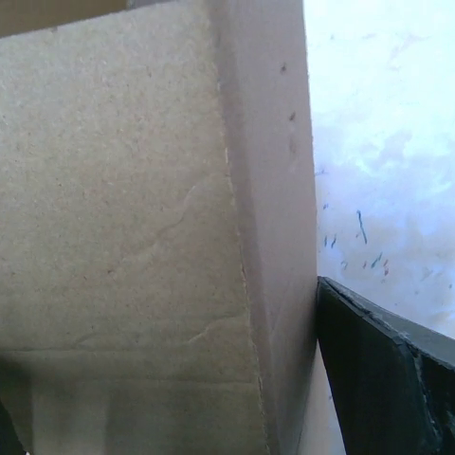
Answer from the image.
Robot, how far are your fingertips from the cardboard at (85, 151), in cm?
9
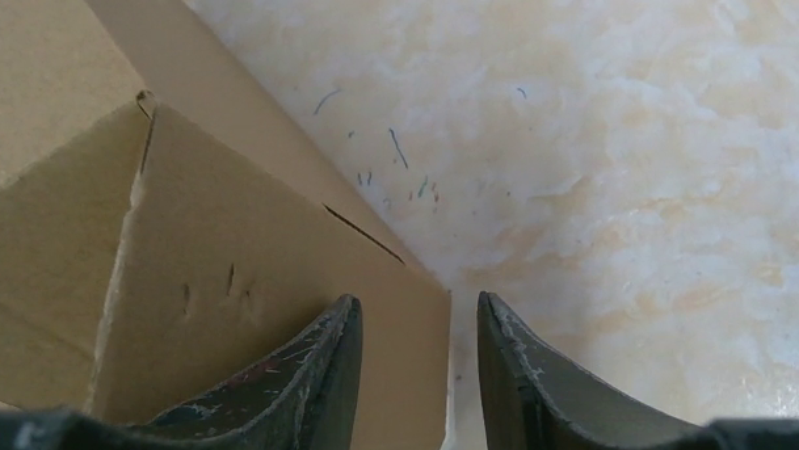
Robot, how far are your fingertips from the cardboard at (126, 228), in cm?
7
